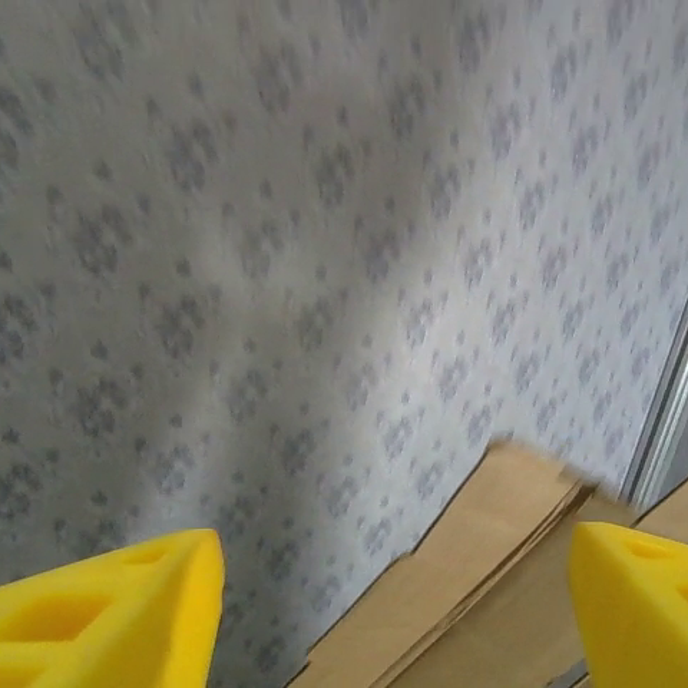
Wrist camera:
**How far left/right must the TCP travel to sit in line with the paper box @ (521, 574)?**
Right by 0.048 metres

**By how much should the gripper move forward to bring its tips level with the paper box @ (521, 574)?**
0.080 metres

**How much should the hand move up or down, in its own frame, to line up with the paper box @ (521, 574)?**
Down by 0.092 metres

